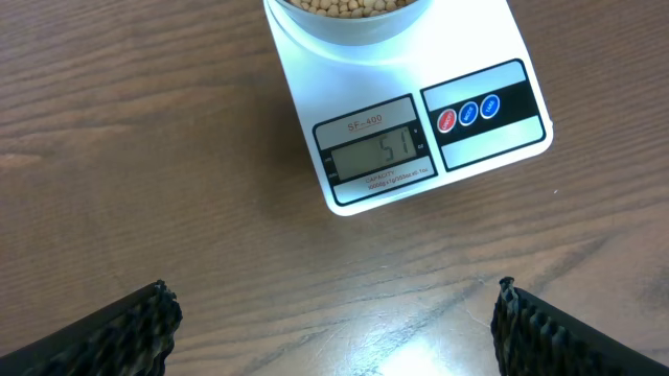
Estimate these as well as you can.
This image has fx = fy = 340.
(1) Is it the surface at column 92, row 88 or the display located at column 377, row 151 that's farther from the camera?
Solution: surface at column 92, row 88
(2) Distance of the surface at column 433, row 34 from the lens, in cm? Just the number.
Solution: 21.1
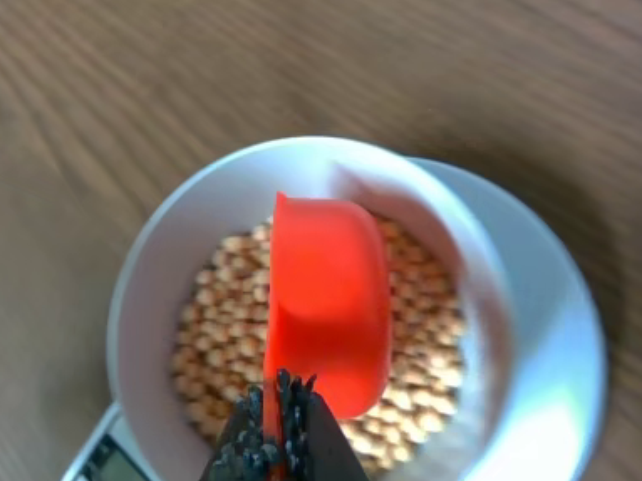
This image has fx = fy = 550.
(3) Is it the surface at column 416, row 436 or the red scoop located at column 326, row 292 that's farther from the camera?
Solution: surface at column 416, row 436
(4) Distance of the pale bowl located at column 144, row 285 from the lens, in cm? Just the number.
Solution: 17.8
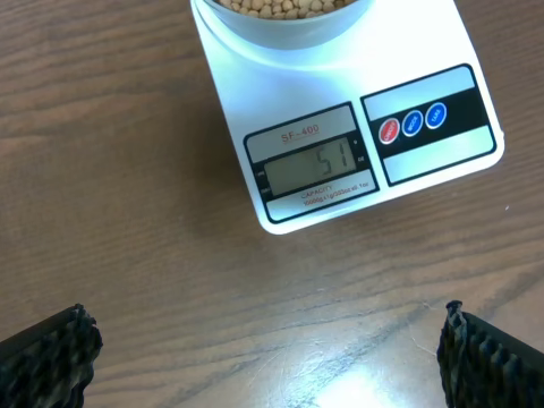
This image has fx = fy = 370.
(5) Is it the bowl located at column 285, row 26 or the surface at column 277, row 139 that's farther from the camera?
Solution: surface at column 277, row 139
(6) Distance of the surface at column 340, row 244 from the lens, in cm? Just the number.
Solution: 22.9
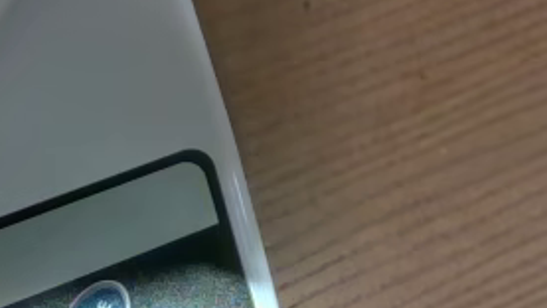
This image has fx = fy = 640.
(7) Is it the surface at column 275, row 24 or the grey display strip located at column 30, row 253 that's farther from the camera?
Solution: surface at column 275, row 24
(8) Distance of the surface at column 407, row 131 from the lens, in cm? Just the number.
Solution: 15.5
